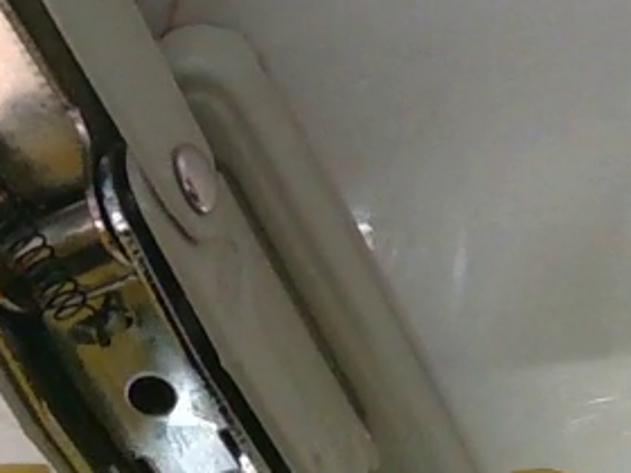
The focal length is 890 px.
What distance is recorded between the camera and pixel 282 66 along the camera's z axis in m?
0.088

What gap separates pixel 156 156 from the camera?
0.241 ft

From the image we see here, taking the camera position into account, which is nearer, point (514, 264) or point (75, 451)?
point (75, 451)

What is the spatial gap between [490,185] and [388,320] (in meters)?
0.020

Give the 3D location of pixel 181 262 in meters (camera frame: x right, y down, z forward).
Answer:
(-0.011, 0.002, 0.073)

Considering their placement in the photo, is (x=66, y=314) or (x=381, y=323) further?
(x=381, y=323)

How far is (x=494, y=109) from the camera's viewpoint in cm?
9.0

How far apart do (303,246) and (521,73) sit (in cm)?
2.9

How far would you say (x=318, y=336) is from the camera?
10.2cm

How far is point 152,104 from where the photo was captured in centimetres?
7.5

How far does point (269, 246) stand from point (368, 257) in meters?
0.012

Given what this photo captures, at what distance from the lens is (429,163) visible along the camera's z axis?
3.67 inches

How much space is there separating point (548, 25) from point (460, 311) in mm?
34

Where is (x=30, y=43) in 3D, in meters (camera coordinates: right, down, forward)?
(-0.022, -0.015, 0.065)

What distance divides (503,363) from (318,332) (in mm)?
23

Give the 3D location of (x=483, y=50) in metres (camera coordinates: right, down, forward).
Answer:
(0.016, -0.018, 0.087)

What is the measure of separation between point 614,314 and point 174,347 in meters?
0.053

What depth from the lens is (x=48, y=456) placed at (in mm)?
81

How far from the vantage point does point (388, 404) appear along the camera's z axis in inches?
4.25

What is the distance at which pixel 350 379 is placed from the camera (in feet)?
0.346

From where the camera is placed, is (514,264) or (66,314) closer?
(66,314)
